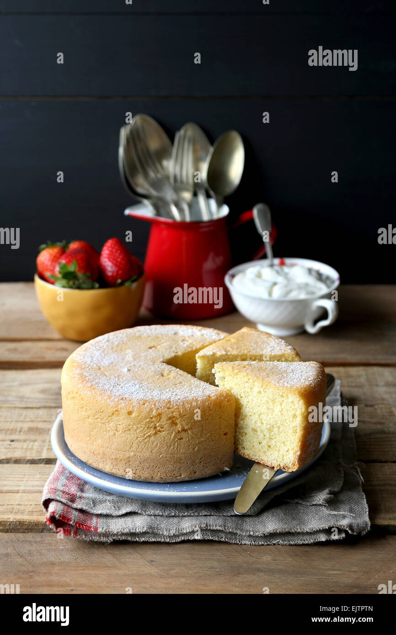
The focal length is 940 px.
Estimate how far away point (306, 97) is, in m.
1.154
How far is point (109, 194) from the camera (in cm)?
121.8
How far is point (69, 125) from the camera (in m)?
1.185
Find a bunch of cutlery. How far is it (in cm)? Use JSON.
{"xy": [179, 167], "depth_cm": 114.5}
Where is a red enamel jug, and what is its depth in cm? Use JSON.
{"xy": [188, 265], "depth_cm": 110.2}
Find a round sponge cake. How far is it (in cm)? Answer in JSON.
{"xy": [147, 405], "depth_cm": 73.5}
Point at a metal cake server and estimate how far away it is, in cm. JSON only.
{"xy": [260, 475], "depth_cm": 74.8}
